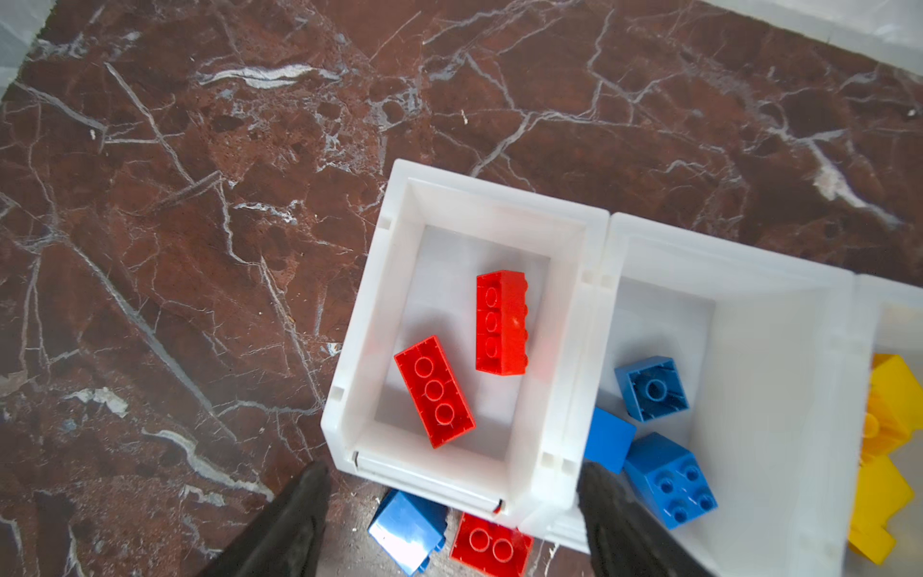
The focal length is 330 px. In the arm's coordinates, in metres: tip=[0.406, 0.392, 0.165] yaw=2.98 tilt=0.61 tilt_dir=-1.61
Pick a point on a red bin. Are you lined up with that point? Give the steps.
Red bin: at (364, 350)
Where the gripper would land if lowered straight down: (462, 399)
Offset right in the picture: about -0.051 m
Offset up in the picture: about 0.031 m
Picture right, in the arm's axes = (cos(yaw), sin(yaw)) = (cos(2.98), sin(2.98)) = (-0.987, 0.161)
Picture up, in the arm's axes = (-sin(yaw), cos(yaw)) = (-0.161, -0.987)
Move = offset right * picture right + offset up * picture up = -0.051 * (-0.987, 0.161) + 0.031 * (-0.161, -0.987) = (0.045, -0.039) m
Target = tip + move = (0.406, 0.392) + (0.045, -0.039) = (0.451, 0.353) m
Length of the move = sqrt(0.045^2 + (-0.039)^2) = 0.060 m
Lined up (within 0.02 m)? 0.060 >= 0.02, so no
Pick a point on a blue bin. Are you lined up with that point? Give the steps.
Blue bin: at (774, 399)
Where the gripper would land if lowered straight down: (462, 399)
Offset right in the picture: about 0.170 m
Offset up in the picture: about 0.006 m
Picture right, in the arm's axes = (cos(yaw), sin(yaw)) = (cos(2.98), sin(2.98)) = (-0.987, 0.161)
Picture up, in the arm's axes = (-sin(yaw), cos(yaw)) = (-0.161, -0.987)
Move = offset right * picture right + offset up * picture up = 0.170 * (-0.987, 0.161) + 0.006 * (-0.161, -0.987) = (-0.169, 0.021) m
Target = tip + move = (0.406, 0.392) + (-0.169, 0.021) = (0.237, 0.413) m
Length of the move = sqrt((-0.169)^2 + 0.021^2) = 0.170 m
Lined up (within 0.02 m)? 0.170 >= 0.02, so no
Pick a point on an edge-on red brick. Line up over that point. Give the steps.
Edge-on red brick: at (501, 322)
Where the gripper would land if lowered straight down: (462, 399)
Offset right in the picture: about 0.027 m
Offset up in the picture: about 0.047 m
Picture right, in the arm's axes = (cos(yaw), sin(yaw)) = (cos(2.98), sin(2.98)) = (-0.987, 0.161)
Picture up, in the arm's axes = (-sin(yaw), cos(yaw)) = (-0.161, -0.987)
Move = offset right * picture right + offset up * picture up = 0.027 * (-0.987, 0.161) + 0.047 * (-0.161, -0.987) = (-0.034, -0.042) m
Target = tip + move = (0.406, 0.392) + (-0.034, -0.042) = (0.372, 0.350) m
Length of the move = sqrt((-0.034)^2 + (-0.042)^2) = 0.054 m
Lined up before moving (within 0.02 m)? 0.054 >= 0.02, so no
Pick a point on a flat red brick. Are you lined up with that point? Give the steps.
Flat red brick: at (434, 392)
Where the gripper would land if lowered straight down: (462, 399)
Offset right in the picture: about -0.019 m
Offset up in the picture: about 0.003 m
Picture right, in the arm's axes = (cos(yaw), sin(yaw)) = (cos(2.98), sin(2.98)) = (-0.987, 0.161)
Picture up, in the arm's axes = (-sin(yaw), cos(yaw)) = (-0.161, -0.987)
Move = offset right * picture right + offset up * picture up = -0.019 * (-0.987, 0.161) + 0.003 * (-0.161, -0.987) = (0.018, -0.006) m
Target = tip + move = (0.406, 0.392) + (0.018, -0.006) = (0.424, 0.386) m
Length of the move = sqrt(0.018^2 + (-0.006)^2) = 0.019 m
Lined up (within 0.02 m)? 0.019 < 0.02, so yes
